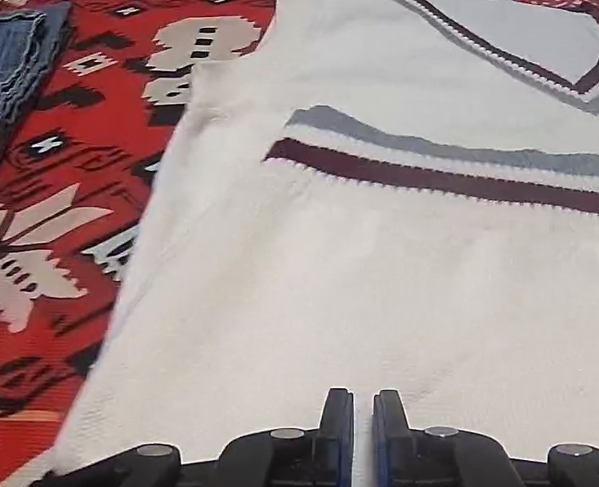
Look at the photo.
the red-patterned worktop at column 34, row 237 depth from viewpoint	0.237 m.
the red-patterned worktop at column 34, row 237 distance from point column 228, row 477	0.183 m.
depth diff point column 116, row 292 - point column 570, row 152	-0.061 m.
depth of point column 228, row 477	0.089 m.
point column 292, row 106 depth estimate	0.294 m.
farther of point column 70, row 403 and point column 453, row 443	Point column 70, row 403.
